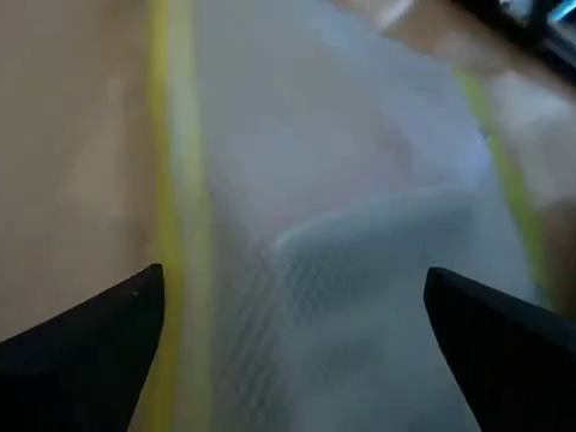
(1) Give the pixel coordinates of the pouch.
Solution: column 352, row 240
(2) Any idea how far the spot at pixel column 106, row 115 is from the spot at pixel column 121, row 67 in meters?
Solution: 0.029 meters
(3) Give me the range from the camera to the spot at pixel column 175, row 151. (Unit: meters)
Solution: 0.161 meters
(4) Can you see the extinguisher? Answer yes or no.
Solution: no
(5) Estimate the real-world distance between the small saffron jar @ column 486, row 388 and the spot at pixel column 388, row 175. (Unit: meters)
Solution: This image doesn't seem to have a small saffron jar in it.
